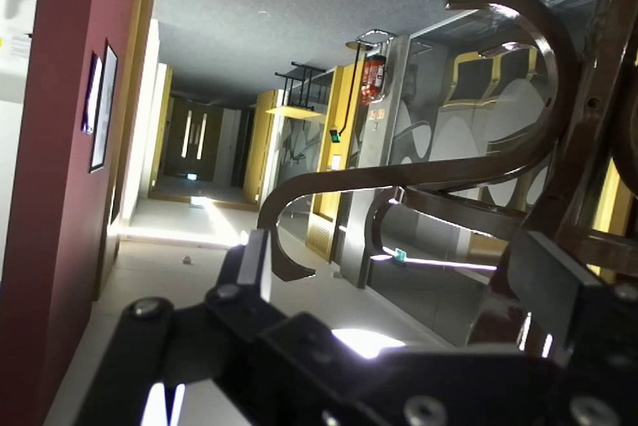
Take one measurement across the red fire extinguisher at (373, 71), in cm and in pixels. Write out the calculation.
Physical size ≈ 59.3 cm
Opposite edges: (370, 102), (376, 54)
Apparent size = sqrt((376 - 370)^2 + (102 - 54)^2) = 48 px
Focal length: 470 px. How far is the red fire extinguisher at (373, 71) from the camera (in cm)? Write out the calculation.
Depth = focal length * physical size / apparent size = 470 * 59.3 / 48 = 580.6 cm
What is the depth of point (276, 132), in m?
7.61
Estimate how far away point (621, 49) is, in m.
0.34
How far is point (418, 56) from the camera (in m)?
5.18
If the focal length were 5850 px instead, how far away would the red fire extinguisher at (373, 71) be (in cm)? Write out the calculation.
Depth = focal length * physical size / apparent size = 5850 * 59.3 / 48 = 7227.2 cm
